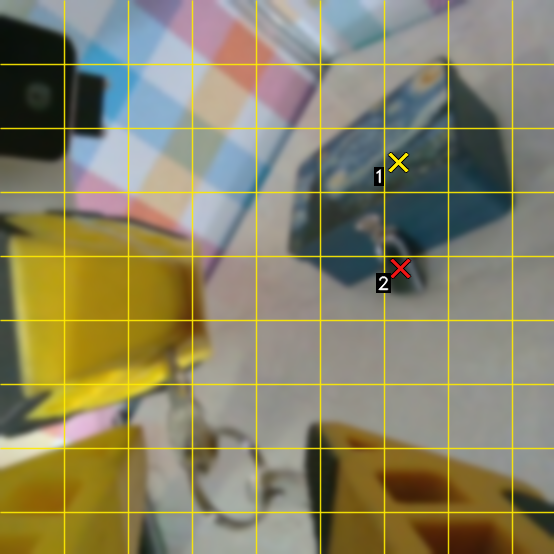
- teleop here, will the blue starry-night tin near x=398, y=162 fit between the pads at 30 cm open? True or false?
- true
